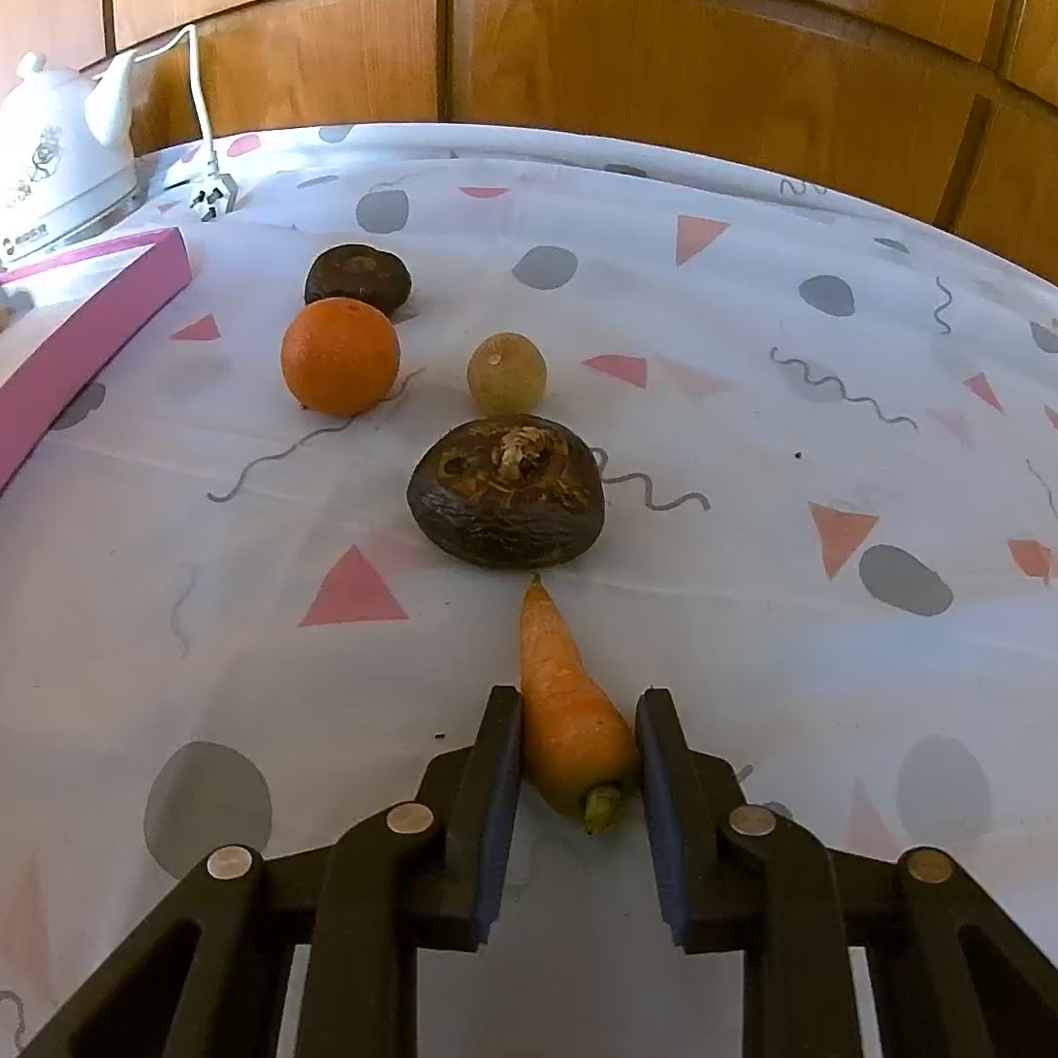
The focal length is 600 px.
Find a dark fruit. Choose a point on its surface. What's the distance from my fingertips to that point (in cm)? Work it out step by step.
Where the fingertips would meet: pixel (581, 711), depth ≈ 12.9 cm
Dark fruit: pixel (507, 494), depth ≈ 13.6 cm
Forward = object depth - fingertip depth = 13.6 - 12.9 = 0.7 cm
Right of the fingertips ≈ -1.7 cm
Down from the fingertips ≈ -4.9 cm
Straight-line distance = sqrt(forward^2 + right^2 + down^2) = sqrt(0.7^2 + (-1.7)^2 + (-4.9)^2) = 5.2 cm
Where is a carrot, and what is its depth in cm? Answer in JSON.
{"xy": [578, 743], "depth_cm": 10.3}
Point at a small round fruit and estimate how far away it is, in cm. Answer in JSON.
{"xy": [340, 344], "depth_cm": 16.2}
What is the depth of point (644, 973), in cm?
8.9
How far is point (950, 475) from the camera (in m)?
0.19
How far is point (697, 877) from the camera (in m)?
0.07
